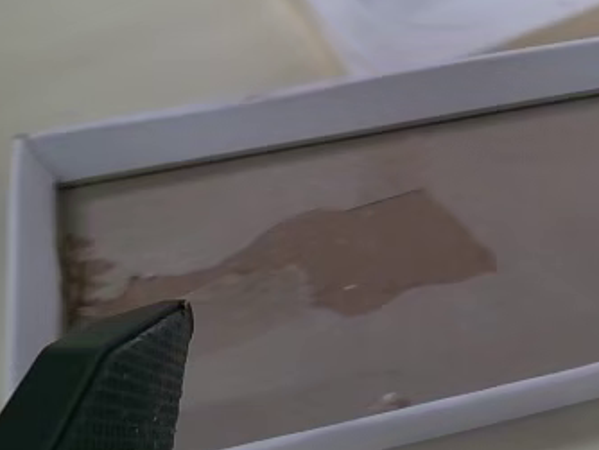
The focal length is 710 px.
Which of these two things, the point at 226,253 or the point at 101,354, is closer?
the point at 101,354

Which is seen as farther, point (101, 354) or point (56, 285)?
point (56, 285)

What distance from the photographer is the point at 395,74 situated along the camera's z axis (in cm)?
20.4

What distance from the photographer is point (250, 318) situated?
17.8 cm

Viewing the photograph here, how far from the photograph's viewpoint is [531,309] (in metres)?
0.171

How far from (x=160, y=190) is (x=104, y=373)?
13.5cm

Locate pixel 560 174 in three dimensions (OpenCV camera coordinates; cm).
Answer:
(7.4, -1.4, 19.7)

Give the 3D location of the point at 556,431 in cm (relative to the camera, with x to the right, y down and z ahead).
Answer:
(5.7, 4.6, 15.0)

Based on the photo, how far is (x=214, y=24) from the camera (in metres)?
0.251

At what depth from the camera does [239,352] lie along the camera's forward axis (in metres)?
0.172

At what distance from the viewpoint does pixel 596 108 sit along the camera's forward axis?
0.210 m

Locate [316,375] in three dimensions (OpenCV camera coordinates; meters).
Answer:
(0.004, 0.036, 0.166)

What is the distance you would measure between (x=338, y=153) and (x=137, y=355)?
0.134 metres

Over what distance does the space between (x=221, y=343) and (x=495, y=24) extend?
0.142 meters

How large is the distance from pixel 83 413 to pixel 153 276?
4.76 inches

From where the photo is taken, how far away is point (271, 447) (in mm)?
147

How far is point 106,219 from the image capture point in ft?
0.655

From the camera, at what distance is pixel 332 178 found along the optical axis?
203 millimetres

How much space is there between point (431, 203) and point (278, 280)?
4.8 cm

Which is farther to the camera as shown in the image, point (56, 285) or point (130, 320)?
point (56, 285)
